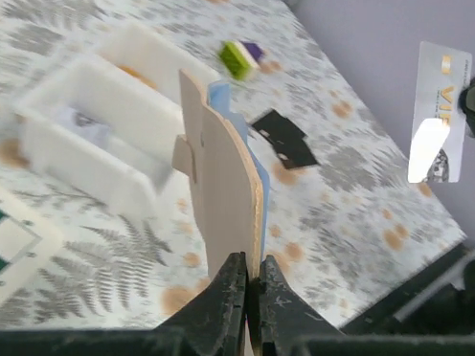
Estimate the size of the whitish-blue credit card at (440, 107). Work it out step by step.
Physical size ≈ 8.4 cm
Edge pixels: (433, 181), (446, 47)
Size in the image = √((446 − 433)² + (181 − 47)²) = 135 px
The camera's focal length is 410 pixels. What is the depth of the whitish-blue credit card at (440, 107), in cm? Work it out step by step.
Distance from the camera = focal length × physical size / size in the image = 410 × 8.4 / 135 = 25.5 cm
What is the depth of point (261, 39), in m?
0.854
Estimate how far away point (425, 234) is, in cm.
75.7
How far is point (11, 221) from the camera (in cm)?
39.5
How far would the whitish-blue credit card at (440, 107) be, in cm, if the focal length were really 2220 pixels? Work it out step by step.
Distance from the camera = focal length × physical size / size in the image = 2220 × 8.4 / 135 = 138.1 cm
